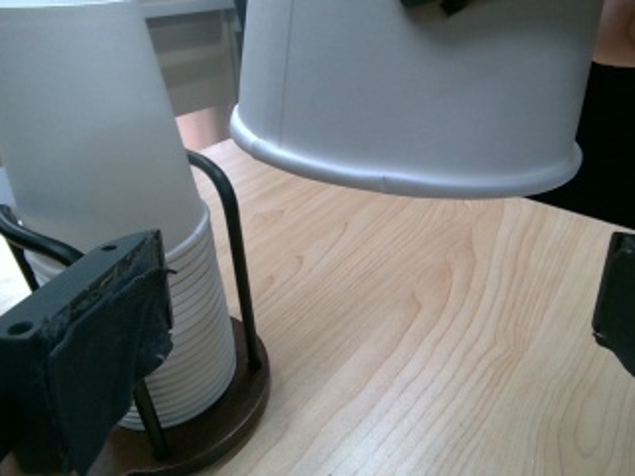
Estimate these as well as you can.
[request] Quick one: depth of the held cup at pixel (413, 90)?
[reply] Approximately 7.0 centimetres.
[request] Where along the depth axis is pixel (239, 46), counting from the camera?
[reply] Approximately 173.4 centimetres.
[request] From the camera, how far is pixel (38, 82)?
[reply] Approximately 13.4 centimetres.
[request] Between pixel (370, 391) and pixel (24, 135), which is at greater depth?
[reply] Pixel (370, 391).
[request] Estimate the real-world distance between pixel (38, 82) and the held cup at pixel (413, 90).
[reply] Approximately 12.1 centimetres.
[request] Find the depth of pixel (383, 80).
[reply] Approximately 7.1 centimetres.
[request] i need the depth for pixel (360, 397)
[reply] Approximately 24.2 centimetres.
